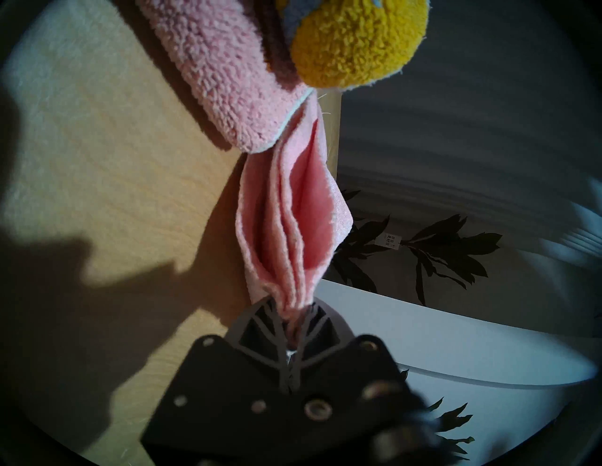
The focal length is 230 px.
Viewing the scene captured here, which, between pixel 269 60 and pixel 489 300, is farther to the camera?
pixel 489 300

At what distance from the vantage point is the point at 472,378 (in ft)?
2.06

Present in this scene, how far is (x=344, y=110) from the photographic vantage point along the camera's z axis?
899 millimetres

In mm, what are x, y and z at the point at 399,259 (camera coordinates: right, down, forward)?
(563, 155, 1217)

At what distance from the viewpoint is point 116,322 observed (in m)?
0.07

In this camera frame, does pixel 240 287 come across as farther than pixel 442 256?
No

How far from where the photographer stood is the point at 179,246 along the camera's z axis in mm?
93

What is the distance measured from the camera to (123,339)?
7.3cm

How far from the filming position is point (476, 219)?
117.9cm

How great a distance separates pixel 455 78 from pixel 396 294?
39.67 inches

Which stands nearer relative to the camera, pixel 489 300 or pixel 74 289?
pixel 74 289

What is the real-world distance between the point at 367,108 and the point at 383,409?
1.00m

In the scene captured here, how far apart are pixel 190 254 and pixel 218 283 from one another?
1.42 inches

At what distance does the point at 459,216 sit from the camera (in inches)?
43.02

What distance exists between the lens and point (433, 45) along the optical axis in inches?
23.09

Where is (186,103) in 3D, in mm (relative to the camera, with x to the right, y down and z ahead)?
(-40, -46, 76)

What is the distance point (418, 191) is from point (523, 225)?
0.67 m

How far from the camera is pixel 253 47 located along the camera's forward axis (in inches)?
2.43

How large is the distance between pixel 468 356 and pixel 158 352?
36.62 inches

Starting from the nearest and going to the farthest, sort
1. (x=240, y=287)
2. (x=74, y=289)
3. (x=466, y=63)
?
(x=74, y=289) < (x=240, y=287) < (x=466, y=63)

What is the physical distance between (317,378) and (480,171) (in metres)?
1.23

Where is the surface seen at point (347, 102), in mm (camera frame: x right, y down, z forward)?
(201, -508, 863)

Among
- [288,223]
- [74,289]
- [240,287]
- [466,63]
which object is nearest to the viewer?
[74,289]
